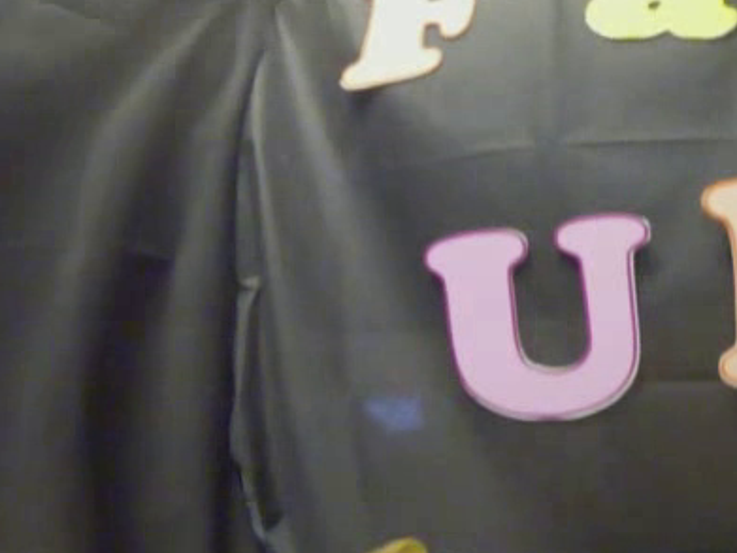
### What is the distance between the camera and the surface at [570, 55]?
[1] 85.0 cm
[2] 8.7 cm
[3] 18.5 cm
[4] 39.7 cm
1

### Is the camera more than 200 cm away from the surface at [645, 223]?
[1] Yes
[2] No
2

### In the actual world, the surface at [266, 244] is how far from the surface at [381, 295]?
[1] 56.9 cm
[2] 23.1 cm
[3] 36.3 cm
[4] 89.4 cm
2

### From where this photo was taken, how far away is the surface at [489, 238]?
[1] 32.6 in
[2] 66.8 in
1

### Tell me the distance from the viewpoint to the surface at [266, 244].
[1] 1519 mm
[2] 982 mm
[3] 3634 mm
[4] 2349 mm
2

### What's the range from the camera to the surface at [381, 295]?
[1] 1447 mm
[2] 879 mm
2

